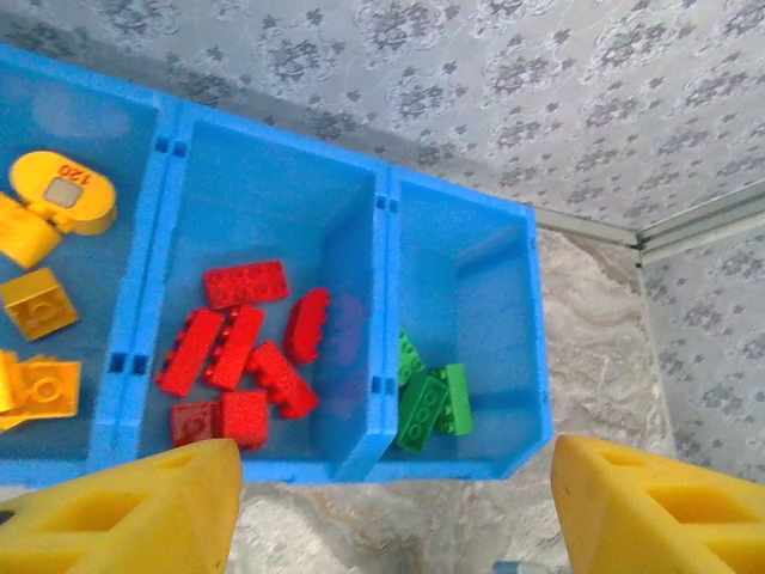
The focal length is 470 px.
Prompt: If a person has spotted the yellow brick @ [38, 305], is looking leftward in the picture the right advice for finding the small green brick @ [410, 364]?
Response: No.

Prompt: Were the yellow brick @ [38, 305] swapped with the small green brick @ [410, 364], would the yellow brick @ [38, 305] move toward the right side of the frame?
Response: Yes.

